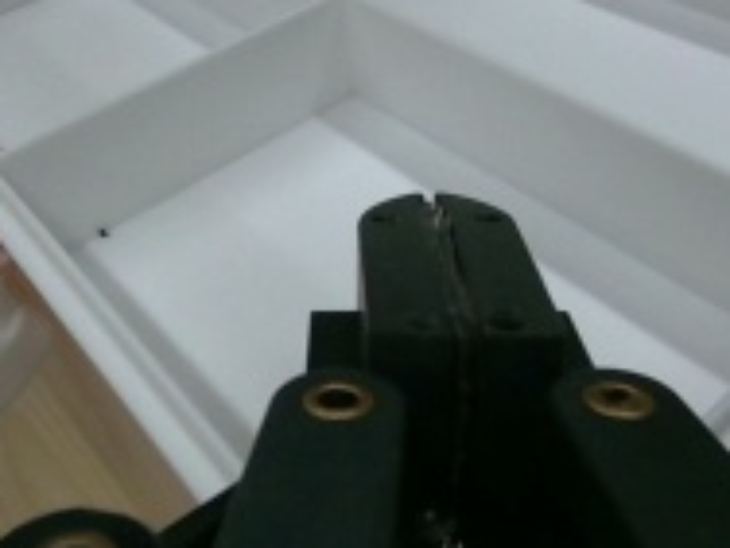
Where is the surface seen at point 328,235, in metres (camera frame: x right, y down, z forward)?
(-0.006, -0.007, 0.148)

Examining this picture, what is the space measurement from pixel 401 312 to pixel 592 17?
0.14 metres

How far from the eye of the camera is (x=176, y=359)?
0.398ft

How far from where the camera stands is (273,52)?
0.525 feet

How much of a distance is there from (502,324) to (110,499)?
0.18 m

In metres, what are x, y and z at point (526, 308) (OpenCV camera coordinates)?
(0.015, 0.003, 0.079)

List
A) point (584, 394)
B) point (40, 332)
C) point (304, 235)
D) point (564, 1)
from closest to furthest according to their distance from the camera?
1. point (584, 394)
2. point (40, 332)
3. point (304, 235)
4. point (564, 1)

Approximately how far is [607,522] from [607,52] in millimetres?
144

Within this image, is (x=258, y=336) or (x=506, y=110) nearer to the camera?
(x=258, y=336)

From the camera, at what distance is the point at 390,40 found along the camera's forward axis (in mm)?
166

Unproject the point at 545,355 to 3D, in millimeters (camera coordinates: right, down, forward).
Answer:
(16, 7, 75)

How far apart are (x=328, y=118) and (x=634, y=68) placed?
6.6cm

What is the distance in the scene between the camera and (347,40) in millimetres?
171

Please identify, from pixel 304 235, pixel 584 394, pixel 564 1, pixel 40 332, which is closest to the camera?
pixel 584 394

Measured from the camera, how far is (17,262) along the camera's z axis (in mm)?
96

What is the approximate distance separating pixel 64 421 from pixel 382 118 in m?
0.14

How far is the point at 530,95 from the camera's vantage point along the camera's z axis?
15.2 cm

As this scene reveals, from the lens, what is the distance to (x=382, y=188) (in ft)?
0.53

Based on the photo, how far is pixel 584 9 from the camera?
0.638ft

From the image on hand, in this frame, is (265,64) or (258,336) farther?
(265,64)

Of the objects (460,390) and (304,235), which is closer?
(460,390)

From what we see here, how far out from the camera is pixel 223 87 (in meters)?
0.16

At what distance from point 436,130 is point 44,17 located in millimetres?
116
